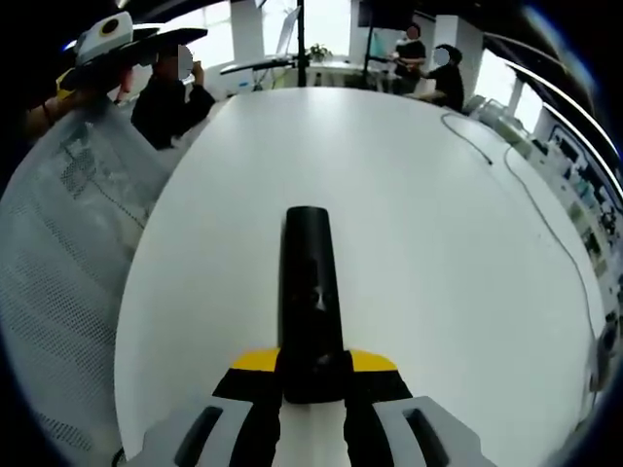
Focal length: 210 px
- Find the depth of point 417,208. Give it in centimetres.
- Depth: 20.1 centimetres.
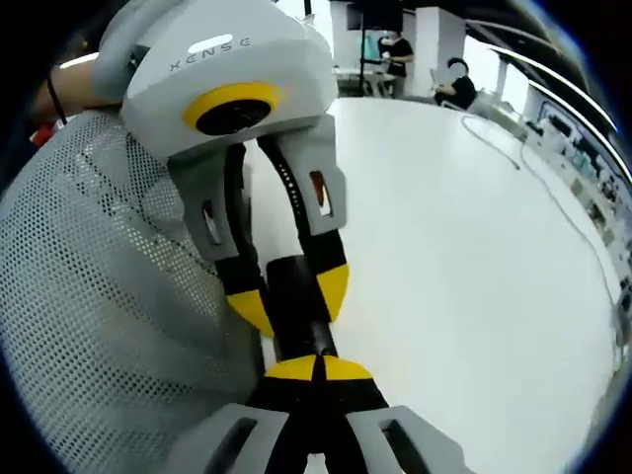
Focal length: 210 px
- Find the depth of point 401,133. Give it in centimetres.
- Depth: 35.3 centimetres.
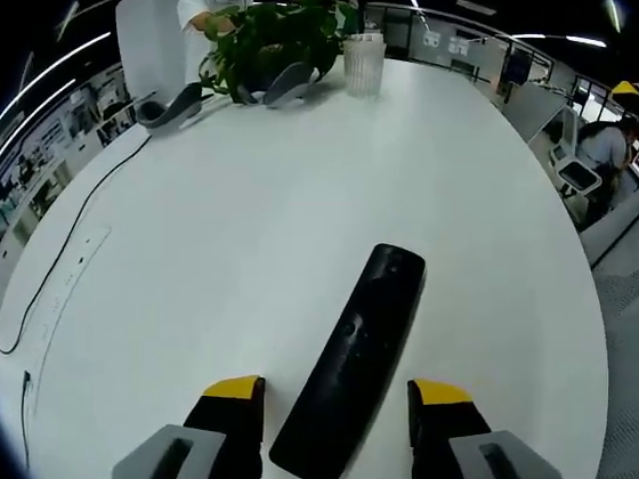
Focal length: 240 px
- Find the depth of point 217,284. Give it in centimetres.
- Depth: 16.4 centimetres.
